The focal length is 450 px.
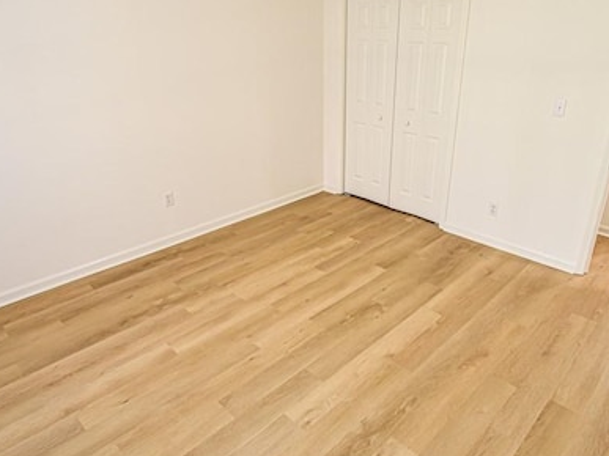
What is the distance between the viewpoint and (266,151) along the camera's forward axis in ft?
14.4

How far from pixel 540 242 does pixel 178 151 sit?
3003 millimetres

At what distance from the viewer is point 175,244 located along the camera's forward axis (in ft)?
12.9

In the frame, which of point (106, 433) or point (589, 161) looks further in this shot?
point (589, 161)

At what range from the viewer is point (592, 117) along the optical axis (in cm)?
295

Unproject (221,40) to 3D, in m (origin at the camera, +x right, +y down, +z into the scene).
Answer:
(-0.68, -1.55, 3.68)

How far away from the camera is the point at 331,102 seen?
4.70m

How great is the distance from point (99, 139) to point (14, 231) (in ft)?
2.66

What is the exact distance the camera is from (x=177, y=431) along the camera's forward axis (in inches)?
86.1

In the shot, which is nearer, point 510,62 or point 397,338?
point 397,338

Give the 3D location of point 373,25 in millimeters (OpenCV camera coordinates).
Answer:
(662, -1918, 4136)

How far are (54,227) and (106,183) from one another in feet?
1.49

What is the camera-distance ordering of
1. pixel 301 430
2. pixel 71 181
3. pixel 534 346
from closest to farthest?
pixel 301 430, pixel 534 346, pixel 71 181

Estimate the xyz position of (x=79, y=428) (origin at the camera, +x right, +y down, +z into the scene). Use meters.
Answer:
(-1.04, 0.93, 2.23)

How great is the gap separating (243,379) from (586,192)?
8.74 ft

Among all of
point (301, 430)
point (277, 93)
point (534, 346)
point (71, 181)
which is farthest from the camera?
point (277, 93)

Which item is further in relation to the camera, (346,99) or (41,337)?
(346,99)

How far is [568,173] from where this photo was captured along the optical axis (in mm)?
3178

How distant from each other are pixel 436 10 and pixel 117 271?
10.9 ft

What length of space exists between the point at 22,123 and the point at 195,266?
4.90 ft

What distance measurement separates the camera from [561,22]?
9.59ft

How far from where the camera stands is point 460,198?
3894 millimetres

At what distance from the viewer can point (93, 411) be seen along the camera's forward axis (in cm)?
232
